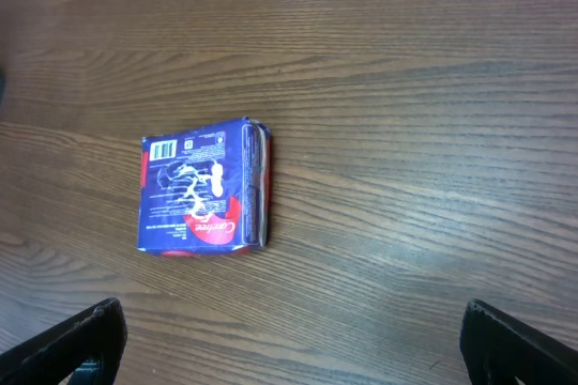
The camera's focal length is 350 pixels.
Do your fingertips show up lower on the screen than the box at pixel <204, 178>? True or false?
True.
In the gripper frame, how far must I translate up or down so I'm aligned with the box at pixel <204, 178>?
49 mm down.
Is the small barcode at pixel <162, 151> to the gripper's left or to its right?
Left.
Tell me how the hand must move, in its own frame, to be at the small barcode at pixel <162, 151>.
129 mm to the left; 35 mm down; 255 mm forward.
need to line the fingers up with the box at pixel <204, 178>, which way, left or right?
Left.
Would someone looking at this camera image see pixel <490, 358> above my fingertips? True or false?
False.
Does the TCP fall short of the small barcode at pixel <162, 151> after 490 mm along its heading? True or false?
False.
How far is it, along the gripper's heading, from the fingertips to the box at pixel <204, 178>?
Roughly 220 mm.
